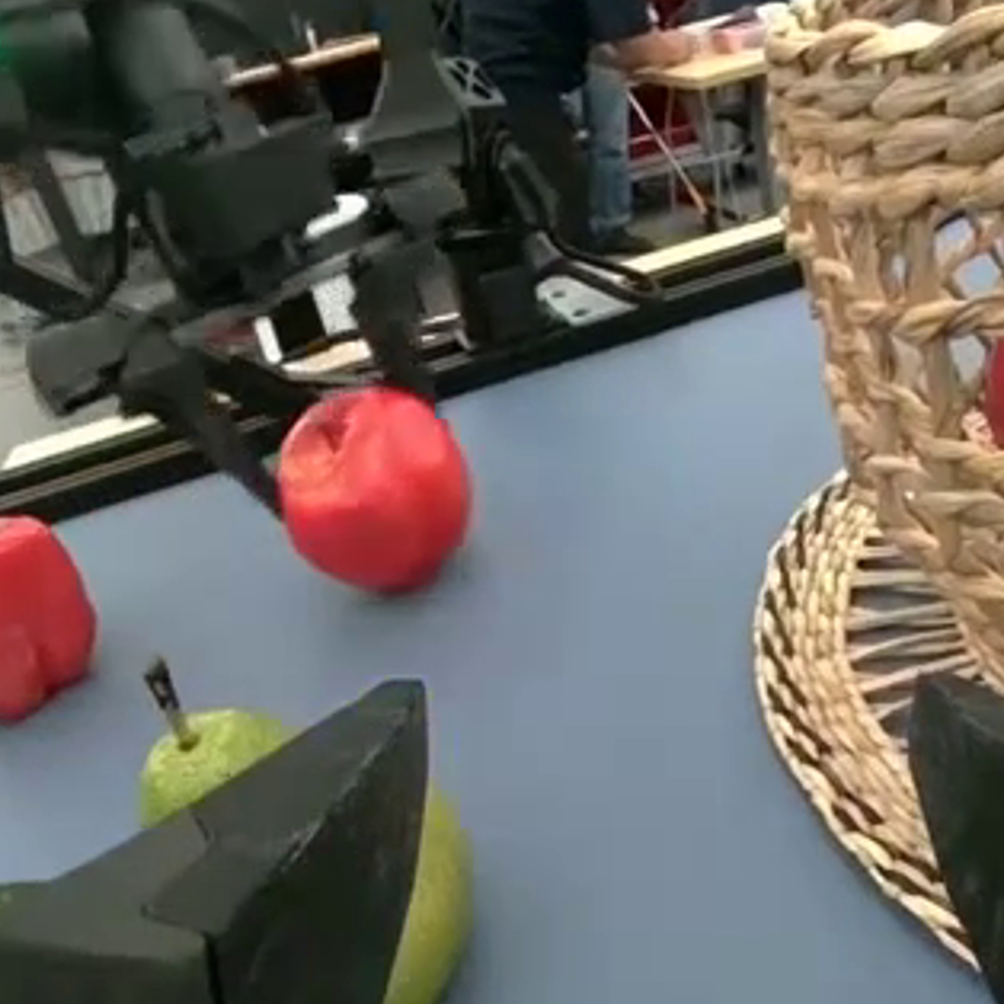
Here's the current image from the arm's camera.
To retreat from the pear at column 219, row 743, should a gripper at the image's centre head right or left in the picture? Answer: Right
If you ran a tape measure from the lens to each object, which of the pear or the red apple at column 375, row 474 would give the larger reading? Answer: The red apple
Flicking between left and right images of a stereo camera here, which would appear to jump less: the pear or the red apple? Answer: The red apple
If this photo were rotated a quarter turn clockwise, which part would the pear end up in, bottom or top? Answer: Top
